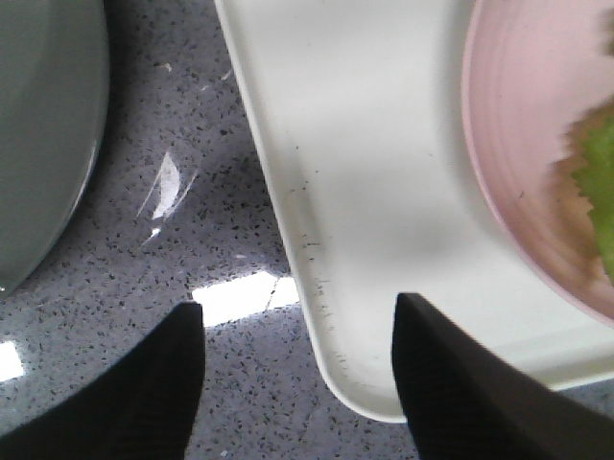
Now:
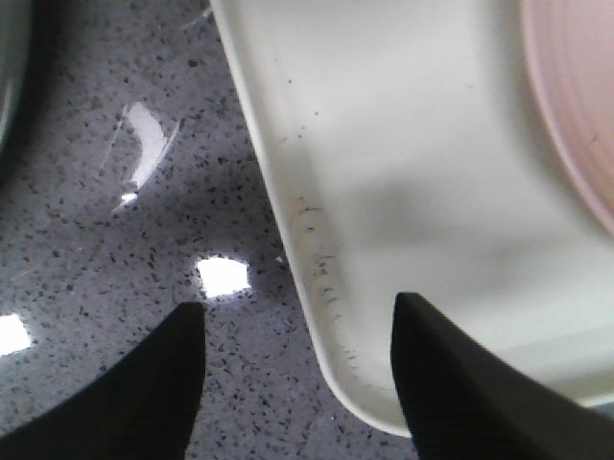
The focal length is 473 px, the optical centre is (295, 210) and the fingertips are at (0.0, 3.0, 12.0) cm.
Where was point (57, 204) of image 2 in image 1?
[114, 237]
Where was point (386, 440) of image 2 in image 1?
[369, 428]
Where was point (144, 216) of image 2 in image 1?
[182, 247]
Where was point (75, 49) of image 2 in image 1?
[134, 119]
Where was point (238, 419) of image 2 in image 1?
[252, 411]
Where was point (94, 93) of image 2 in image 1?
[147, 153]
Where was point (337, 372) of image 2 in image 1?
[331, 372]
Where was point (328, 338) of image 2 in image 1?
[324, 345]
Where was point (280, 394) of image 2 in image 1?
[286, 390]
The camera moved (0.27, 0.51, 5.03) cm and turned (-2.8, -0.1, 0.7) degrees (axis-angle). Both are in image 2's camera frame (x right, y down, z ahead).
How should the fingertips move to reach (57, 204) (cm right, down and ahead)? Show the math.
Same point in image 1: (114, 237)
Lens distortion: small
Without the rotation = (114, 237) rotated by (2.8, 0.1, -0.7) degrees = (115, 216)
Shift in x = 115 - 57 = 58 px
Pixels from centre = 115 - 295 = -180 px
Depth = (focal length * move right - pixels from centre * move ahead) / shift = (473 * 0.27 - (-180) * 5.03) / 58 = (127.71 - (-905.4)) / 58 = 1033.11 / 58 = 17.8 cm
Right of the camera = (x - centre x) * depth / focal length = (57 - 295) * 17.8 / 473 = -9.0 cm
Down from the camera = (y - centre y) * depth / focal length = (204 - 210) * 17.8 / 473 = -0.2 cm
Offset = (right, down, depth) - fingertips = (-9.0, -0.2, 17.8) - (0.0, 3.0, 12.0) = (-9.0, -3.2, 5.8) cm
Between the fingers? no
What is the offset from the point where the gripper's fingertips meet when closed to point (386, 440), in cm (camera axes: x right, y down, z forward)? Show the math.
Same point in image 1: (369, 428)
Lens distortion: small
Without the rotation = (369, 428) rotated by (2.8, 0.1, -0.7) degrees = (371, 400)
Shift in y = 400 - 440 = -40 px
Pixels from centre = 400 - 210 = 190 px
Depth = (focal length * move down - pixels from centre * move ahead) / shift = (473 * 0.51 - 190 * 5.03) / (-40) = (241.23 - 955.7) / (-40) = -714.47 / (-40) = 17.9 cm
Right of the camera = (x - centre x) * depth / focal length = (386 - 295) * 17.9 / 473 = 3.4 cm
Down from the camera = (y - centre y) * depth / focal length = (440 - 210) * 17.9 / 473 = 8.7 cm
Offset = (right, down, depth) - fingertips = (3.4, 8.7, 17.9) - (0.0, 3.0, 12.0) = (3.4, 5.7, 5.9) cm
Between the fingers? no
